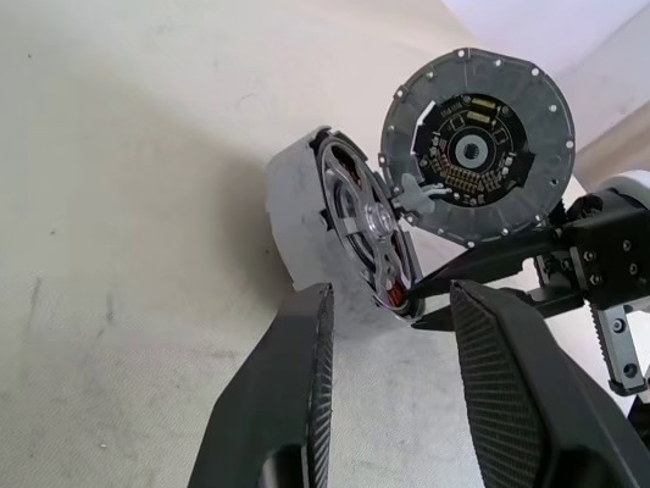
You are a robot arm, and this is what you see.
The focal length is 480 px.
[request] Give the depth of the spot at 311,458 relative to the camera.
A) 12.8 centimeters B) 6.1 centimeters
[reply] B
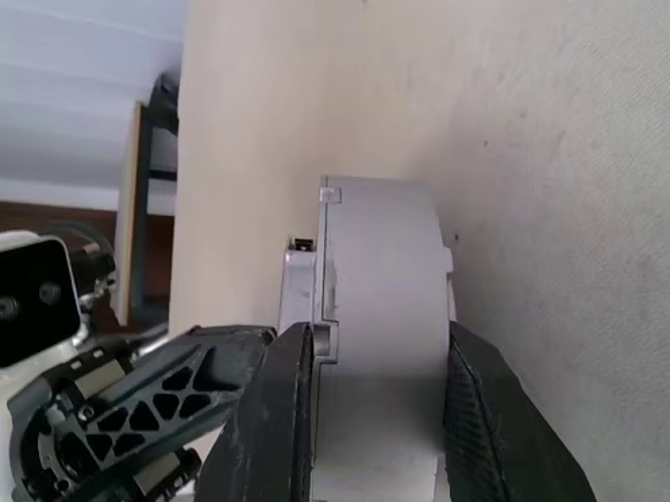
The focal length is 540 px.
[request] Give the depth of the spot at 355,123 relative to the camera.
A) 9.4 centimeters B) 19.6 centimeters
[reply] B
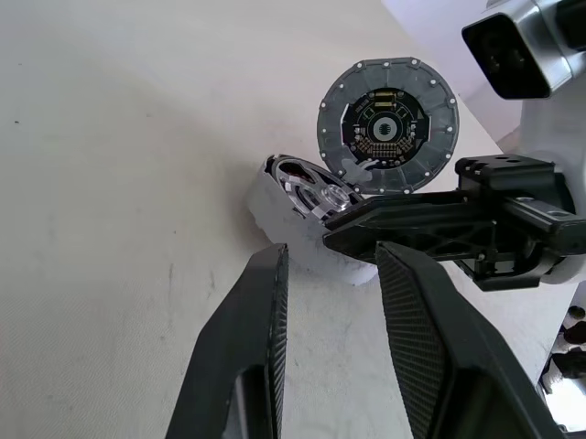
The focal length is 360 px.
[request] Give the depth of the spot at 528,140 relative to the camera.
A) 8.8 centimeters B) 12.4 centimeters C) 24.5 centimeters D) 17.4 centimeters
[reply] D
